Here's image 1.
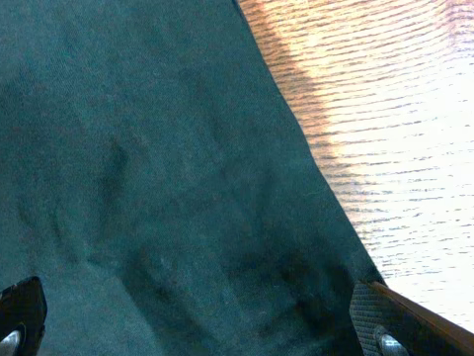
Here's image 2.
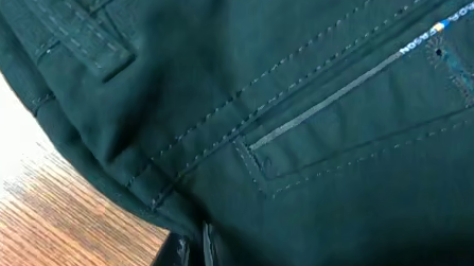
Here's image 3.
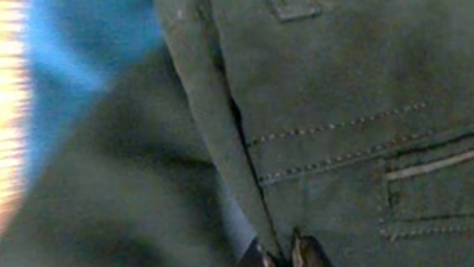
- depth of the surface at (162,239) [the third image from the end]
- ~125 mm
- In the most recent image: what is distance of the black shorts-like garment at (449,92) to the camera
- ~170 mm
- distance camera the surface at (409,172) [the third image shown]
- ~159 mm
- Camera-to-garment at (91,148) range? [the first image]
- ~118 mm
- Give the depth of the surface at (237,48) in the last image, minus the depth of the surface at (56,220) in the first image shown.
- 20 mm
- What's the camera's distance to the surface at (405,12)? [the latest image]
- ~168 mm
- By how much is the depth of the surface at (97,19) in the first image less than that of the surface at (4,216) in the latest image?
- 36 mm
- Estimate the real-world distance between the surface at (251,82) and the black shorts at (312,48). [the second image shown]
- ~21 mm
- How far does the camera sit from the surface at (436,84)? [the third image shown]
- ~169 mm
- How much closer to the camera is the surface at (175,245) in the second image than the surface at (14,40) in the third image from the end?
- 34 mm
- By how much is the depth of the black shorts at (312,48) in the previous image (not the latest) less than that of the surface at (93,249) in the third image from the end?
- 20 mm
